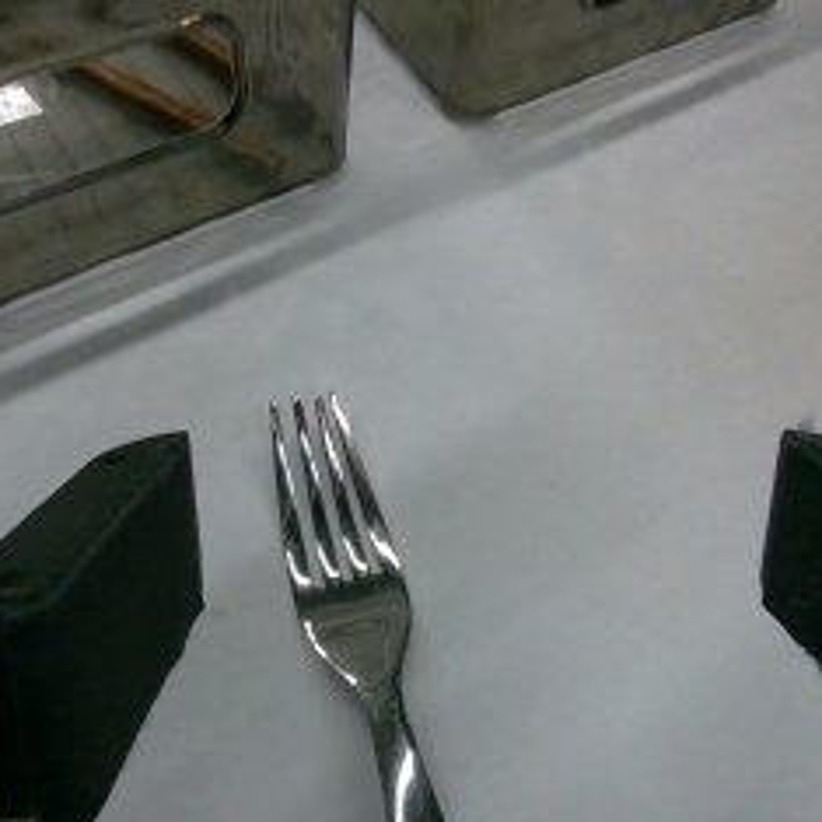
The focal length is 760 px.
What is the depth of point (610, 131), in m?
0.24
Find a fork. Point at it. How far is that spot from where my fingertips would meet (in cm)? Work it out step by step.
Where the fingertips would meet: at (487, 470), depth: about 11.4 cm
Fork: at (348, 592), depth: about 16.4 cm
Ahead = object depth - fingertip depth = 16.4 - 11.4 = 5.0 cm
Right of the fingertips: about -2.6 cm
Down from the fingertips: about 3.0 cm
Straight-line distance = sqrt(ahead^2 + right^2 + down^2) = sqrt(5.0^2 + (-2.6)^2 + 3.0^2) = 6.4 cm
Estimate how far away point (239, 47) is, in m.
0.17
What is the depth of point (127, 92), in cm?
21.7
